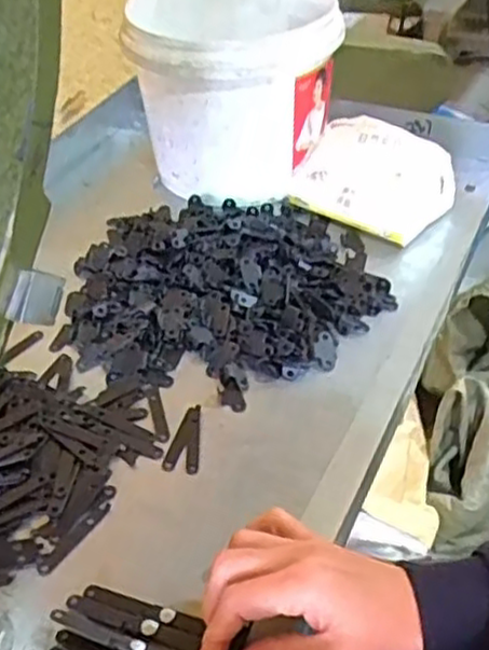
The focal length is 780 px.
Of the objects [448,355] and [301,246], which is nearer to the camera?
[301,246]

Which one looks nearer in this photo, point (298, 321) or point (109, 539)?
point (109, 539)

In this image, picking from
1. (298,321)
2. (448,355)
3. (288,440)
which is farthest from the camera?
(448,355)

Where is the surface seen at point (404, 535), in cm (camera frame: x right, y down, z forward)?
(25.6, 33.7, 124.8)

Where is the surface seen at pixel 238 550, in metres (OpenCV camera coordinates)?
(-0.003, 0.111, 0.385)

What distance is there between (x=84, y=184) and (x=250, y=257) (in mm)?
224

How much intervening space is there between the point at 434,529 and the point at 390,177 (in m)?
0.80

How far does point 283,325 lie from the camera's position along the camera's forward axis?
567 mm

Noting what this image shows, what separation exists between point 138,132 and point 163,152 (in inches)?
5.16

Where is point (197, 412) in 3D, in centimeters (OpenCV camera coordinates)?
(-3.1, 5.8, 51.9)

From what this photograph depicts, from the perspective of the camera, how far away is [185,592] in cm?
41.8

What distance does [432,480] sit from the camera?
136.3 centimetres

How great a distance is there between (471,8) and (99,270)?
2.37 m

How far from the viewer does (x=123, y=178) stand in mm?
769

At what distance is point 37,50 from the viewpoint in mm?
276

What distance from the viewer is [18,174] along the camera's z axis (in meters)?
0.28

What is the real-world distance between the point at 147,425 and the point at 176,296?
122mm

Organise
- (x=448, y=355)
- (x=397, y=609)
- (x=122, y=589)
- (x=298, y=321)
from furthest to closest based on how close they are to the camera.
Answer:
(x=448, y=355) > (x=298, y=321) > (x=122, y=589) > (x=397, y=609)

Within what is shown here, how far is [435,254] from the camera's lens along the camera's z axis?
652 mm

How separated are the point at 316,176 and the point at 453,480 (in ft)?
2.79

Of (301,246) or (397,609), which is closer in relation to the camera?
(397,609)

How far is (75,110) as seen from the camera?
1.99 m

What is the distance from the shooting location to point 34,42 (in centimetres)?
27.6
